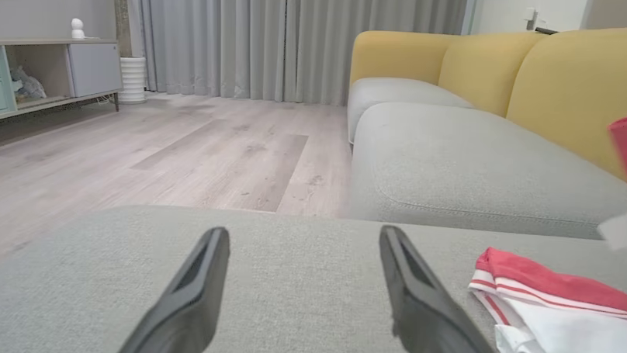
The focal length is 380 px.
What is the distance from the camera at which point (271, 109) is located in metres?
3.290

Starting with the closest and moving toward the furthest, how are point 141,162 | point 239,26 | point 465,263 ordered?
point 465,263, point 141,162, point 239,26

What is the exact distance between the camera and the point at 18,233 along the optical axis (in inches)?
42.38

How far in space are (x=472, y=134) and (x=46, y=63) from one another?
8.159ft

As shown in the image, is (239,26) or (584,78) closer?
(584,78)

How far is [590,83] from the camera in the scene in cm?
107.3

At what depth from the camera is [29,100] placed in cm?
216.3

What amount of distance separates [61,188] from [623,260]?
1640 mm

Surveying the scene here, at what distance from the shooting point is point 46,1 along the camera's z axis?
249.2 centimetres

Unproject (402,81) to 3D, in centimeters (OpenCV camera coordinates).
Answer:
(54.7, -58.8, 241.4)

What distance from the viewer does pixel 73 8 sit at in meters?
2.747

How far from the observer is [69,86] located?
2326 mm

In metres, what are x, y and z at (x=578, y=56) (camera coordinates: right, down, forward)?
(0.788, -0.358, 1.159)

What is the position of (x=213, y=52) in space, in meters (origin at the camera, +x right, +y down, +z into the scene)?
(-0.979, -1.205, 3.753)

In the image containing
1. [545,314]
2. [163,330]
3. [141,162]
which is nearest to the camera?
[163,330]

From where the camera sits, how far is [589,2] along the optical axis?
5.416ft

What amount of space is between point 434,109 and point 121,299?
4.262 ft

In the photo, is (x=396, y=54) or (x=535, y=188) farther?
(x=396, y=54)

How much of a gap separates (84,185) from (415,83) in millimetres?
1890

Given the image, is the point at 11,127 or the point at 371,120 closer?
the point at 371,120

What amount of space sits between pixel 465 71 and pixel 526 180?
1.654 metres

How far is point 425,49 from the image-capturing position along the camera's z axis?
107.24 inches

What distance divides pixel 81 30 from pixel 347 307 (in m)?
3.097
